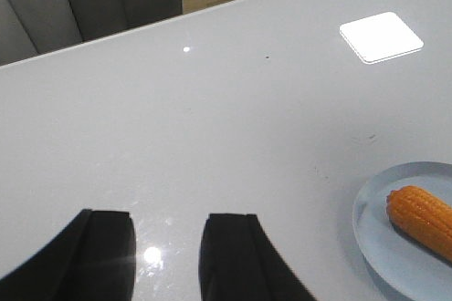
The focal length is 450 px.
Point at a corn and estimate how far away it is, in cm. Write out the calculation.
Location: (421, 214)
Edges: (418, 241), (444, 201)
Size in the image = √((444 − 418)² + (241 − 201)²) = 48 px
True size ≈ 5.1 cm
Depth = focal length × true size / size in the image = 450 × 5.1 / 48 = 47.8 cm
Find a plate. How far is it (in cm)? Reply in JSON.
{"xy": [403, 263], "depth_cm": 49.0}
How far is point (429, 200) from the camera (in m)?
0.489
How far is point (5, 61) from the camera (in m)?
1.015
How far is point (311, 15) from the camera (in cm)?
80.4
